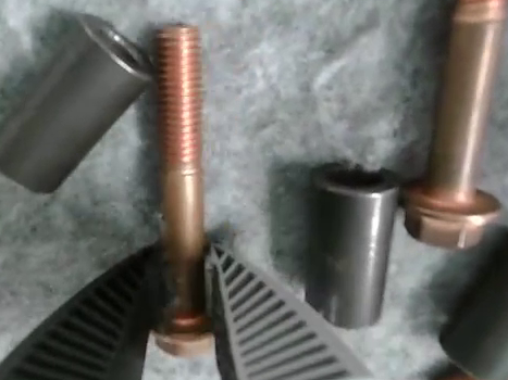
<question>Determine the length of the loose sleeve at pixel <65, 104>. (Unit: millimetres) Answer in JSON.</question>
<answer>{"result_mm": 36}</answer>
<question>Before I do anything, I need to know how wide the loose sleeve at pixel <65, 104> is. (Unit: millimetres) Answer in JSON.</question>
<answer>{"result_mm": 17}</answer>
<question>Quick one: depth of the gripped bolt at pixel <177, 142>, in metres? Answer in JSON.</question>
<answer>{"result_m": 0.100}</answer>
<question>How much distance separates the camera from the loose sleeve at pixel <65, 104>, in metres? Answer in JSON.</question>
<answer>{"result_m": 0.092}</answer>
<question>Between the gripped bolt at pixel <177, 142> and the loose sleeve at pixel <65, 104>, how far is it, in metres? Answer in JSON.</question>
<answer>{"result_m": 0.023}</answer>
